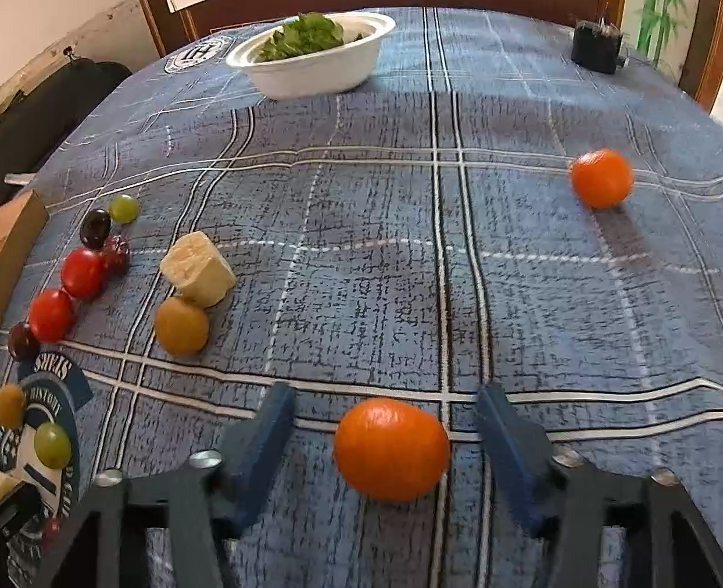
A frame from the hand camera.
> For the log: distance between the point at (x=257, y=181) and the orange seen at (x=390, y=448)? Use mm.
Approximately 186 mm.
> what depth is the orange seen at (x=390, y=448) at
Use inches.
Approximately 3.5 in.
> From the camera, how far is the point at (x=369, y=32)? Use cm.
Approximately 26.7 cm.
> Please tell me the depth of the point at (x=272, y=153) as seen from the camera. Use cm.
Approximately 23.3 cm.
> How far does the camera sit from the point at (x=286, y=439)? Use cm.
Approximately 10.2 cm.
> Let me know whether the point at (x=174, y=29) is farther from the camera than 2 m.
No.
